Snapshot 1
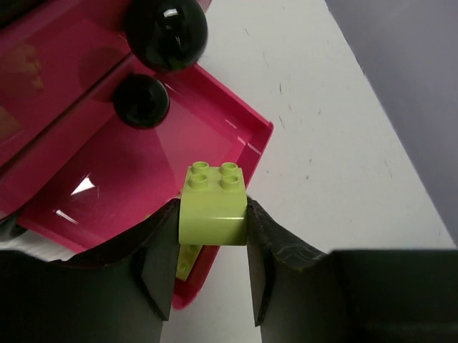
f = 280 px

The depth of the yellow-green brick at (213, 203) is thirteen centimetres.
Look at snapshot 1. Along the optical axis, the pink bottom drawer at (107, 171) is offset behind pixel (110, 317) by sixteen centimetres.
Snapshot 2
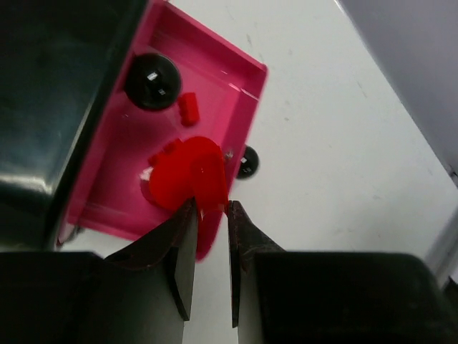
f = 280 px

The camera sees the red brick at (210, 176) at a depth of fourteen centimetres.
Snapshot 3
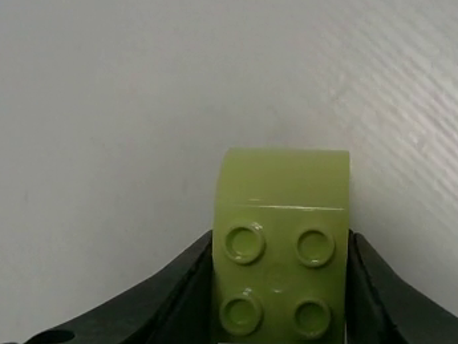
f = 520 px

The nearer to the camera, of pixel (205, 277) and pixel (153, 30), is pixel (205, 277).
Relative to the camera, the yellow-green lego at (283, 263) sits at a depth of twelve centimetres.
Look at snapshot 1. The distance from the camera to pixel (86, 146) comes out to twenty-two centimetres.
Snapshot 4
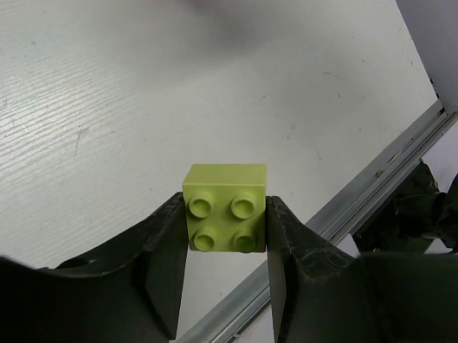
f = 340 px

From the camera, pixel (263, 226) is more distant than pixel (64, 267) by six centimetres.
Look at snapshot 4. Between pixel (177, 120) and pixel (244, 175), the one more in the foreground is pixel (244, 175).
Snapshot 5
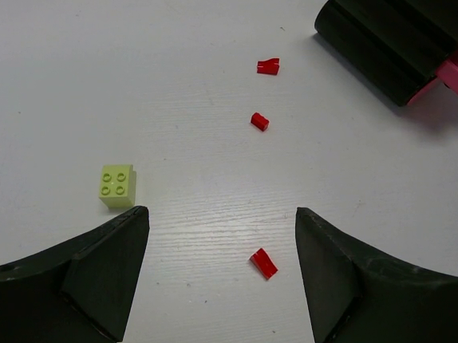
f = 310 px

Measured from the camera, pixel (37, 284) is seven centimetres away.
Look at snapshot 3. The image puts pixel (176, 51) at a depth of seventeen centimetres.
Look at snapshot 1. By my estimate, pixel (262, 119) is twenty-six centimetres from the camera.
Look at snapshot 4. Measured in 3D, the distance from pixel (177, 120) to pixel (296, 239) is twenty-seven centimetres.
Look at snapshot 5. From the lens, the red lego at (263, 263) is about thirty-six centimetres away.
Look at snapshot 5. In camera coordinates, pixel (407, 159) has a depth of forty-four centimetres.
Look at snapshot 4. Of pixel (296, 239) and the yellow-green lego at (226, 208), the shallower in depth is pixel (296, 239).
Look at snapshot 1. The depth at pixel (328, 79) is thirty-eight centimetres.
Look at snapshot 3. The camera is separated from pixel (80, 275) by eighteen centimetres.
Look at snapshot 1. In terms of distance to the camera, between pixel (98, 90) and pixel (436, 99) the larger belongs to pixel (436, 99).
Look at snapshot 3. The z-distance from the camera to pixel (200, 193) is seventeen centimetres.
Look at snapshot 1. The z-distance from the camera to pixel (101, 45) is ten centimetres.
